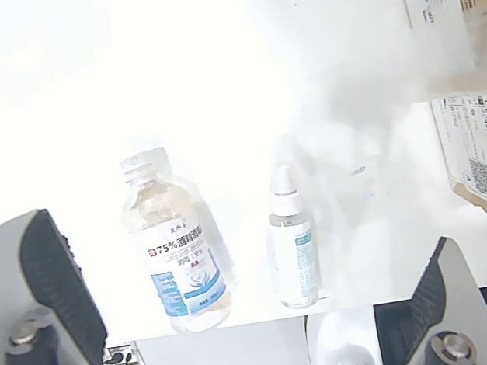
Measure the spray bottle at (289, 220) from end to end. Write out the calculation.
True span ~ 13.7 cm
Endpoints: (283, 166), (301, 307)
Span in pixels = sqrt((301 - 283)**2 + (307 - 166)**2) = 142 px
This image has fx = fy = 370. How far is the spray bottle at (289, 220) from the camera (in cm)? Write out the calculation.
Distance = focal length * true span / span in pixels = 370 * 13.7 / 142 = 35.7 cm
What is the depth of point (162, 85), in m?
0.344
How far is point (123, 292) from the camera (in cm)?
42.6
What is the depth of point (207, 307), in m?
0.353
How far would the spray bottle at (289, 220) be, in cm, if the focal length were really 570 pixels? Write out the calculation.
Distance = focal length * true span / span in pixels = 570 * 13.7 / 142 = 55.0 cm
